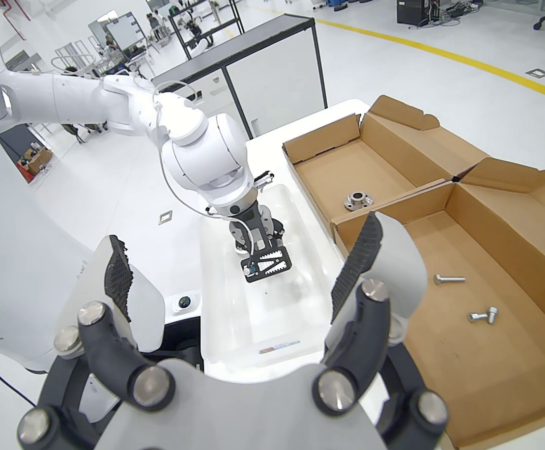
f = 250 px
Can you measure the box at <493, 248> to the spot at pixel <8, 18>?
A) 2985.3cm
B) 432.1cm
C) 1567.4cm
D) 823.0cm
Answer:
D)
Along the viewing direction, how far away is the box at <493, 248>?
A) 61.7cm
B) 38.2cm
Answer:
B)
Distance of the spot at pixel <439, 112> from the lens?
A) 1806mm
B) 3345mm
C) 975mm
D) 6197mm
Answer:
A)
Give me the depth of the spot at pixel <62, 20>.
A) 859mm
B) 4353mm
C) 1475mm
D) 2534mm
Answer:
B)
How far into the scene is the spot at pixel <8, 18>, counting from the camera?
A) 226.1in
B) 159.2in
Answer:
B)
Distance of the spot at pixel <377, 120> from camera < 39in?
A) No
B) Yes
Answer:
B)
